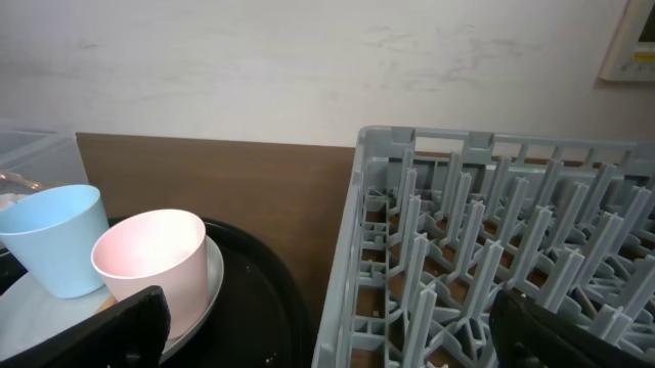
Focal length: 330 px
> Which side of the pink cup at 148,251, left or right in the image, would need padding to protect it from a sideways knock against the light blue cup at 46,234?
left
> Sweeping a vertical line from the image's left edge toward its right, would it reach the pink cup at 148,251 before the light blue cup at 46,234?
no
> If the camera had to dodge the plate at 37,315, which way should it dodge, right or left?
right
